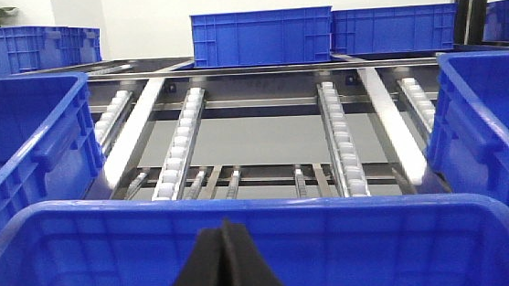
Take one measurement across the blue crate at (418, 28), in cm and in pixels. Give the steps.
Actual size ~ 16.8 cm
Edges: (393, 7), (395, 52)
Apparent size = sqrt((395 - 393)**2 + (52 - 7)**2) = 45 px
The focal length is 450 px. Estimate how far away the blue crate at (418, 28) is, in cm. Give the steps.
Depth = focal length * actual size / apparent size = 450 * 16.8 / 45 = 168.0 cm
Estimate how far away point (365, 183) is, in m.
0.687
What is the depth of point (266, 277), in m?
0.087
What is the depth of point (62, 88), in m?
0.733
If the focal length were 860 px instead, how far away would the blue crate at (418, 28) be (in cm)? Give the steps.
Depth = focal length * actual size / apparent size = 860 * 16.8 / 45 = 321.1 cm
